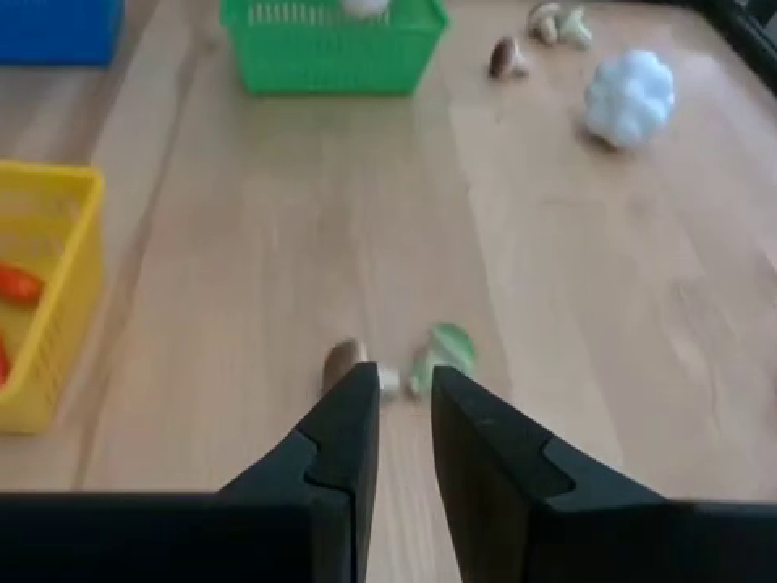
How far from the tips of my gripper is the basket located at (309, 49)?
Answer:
29.9 centimetres
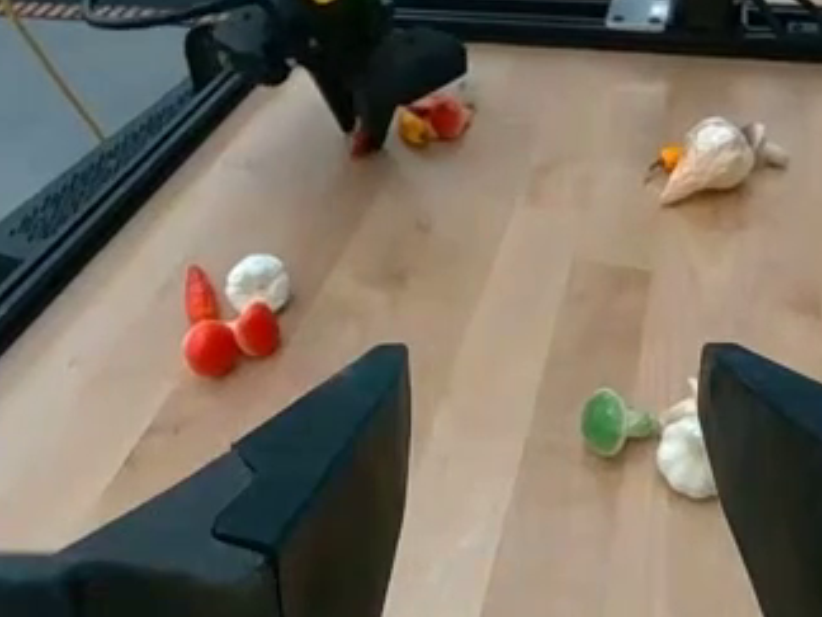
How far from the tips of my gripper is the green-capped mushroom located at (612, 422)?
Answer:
27.7 centimetres
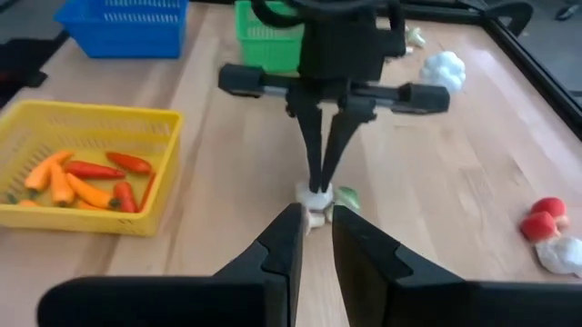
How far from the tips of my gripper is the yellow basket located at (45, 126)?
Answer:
30.3 centimetres
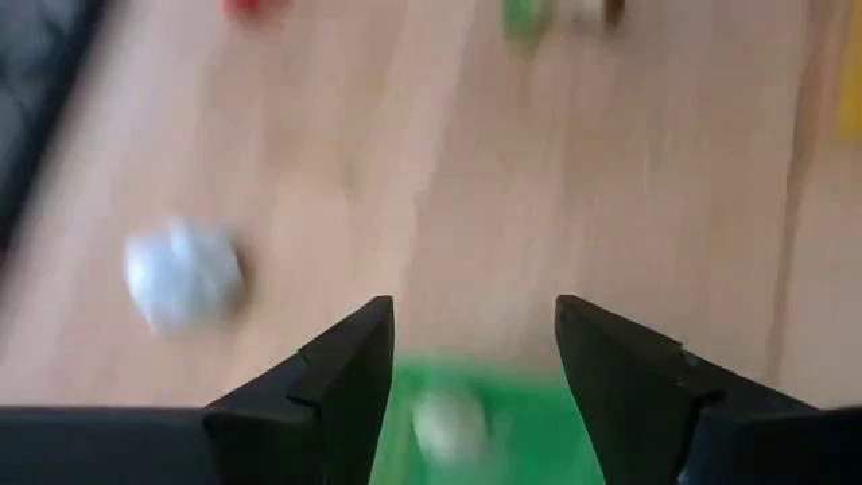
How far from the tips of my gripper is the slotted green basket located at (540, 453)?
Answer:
14.4 centimetres
